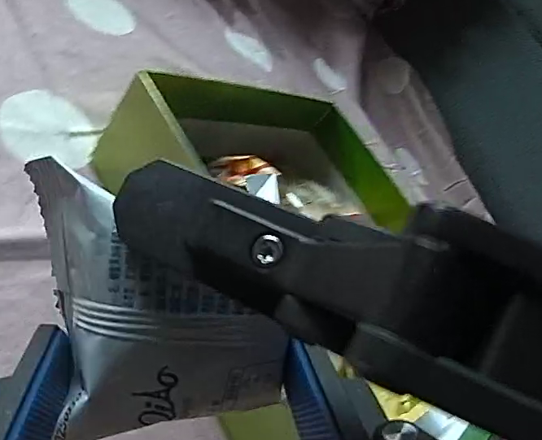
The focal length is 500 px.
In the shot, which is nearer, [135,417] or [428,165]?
[135,417]

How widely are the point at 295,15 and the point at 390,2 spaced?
11.03 inches

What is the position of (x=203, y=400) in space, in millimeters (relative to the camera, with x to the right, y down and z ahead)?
(-14, 40, 105)

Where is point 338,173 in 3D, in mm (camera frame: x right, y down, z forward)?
(57, -38, 412)

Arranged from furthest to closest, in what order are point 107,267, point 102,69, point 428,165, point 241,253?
point 428,165
point 102,69
point 107,267
point 241,253

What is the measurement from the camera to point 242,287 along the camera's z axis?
0.08m

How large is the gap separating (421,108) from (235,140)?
53.1 cm

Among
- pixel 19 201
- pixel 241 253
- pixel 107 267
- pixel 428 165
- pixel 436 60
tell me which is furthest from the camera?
pixel 436 60

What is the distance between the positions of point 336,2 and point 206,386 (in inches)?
31.44

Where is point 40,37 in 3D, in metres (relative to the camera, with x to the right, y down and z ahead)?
(-0.172, -0.141, 0.333)

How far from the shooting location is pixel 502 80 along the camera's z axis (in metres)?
0.82

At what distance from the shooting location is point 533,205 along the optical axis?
757 mm

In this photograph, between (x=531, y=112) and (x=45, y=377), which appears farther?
(x=531, y=112)

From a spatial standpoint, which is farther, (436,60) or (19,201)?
(436,60)

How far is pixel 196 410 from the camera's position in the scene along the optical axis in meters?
0.11

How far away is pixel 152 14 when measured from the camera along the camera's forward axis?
1.520 feet

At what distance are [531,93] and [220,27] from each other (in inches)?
23.88

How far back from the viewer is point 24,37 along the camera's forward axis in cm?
32.2

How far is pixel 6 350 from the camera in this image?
7.40 inches

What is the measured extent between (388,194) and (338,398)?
0.31 meters

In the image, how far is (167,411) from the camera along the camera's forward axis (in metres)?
0.10

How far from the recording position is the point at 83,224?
0.10m
